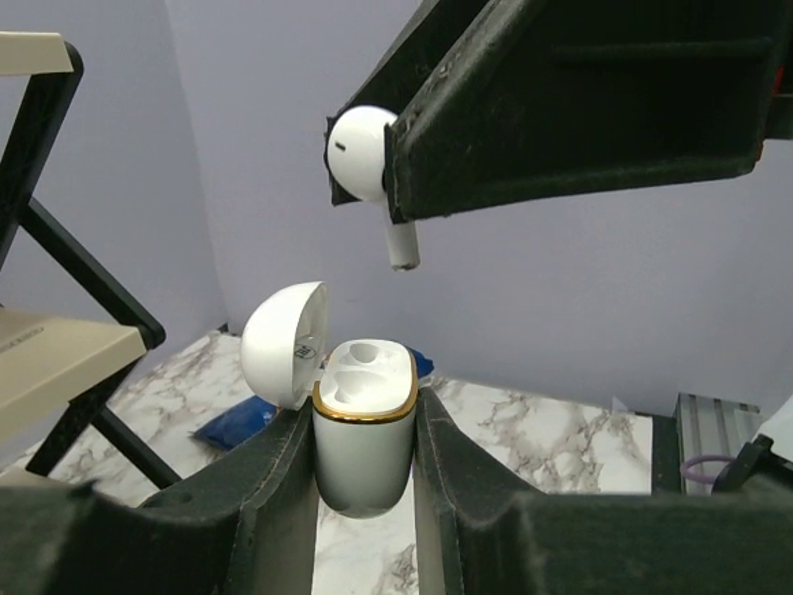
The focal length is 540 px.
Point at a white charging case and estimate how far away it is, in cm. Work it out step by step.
Location: (365, 392)
Endpoints: (278, 291), (405, 485)
Size in the image = √((405 − 278)² + (485 − 291)²) = 232 px
Actual size ≈ 5.0 cm
Distance from the camera = focal length × actual size ÷ size in the image = 540 × 5.0 ÷ 232 = 11.6 cm
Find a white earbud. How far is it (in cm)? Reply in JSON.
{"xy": [355, 143], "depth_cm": 9.1}
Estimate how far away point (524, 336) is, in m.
0.750
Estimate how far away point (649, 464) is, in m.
0.597
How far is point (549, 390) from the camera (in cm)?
77.1
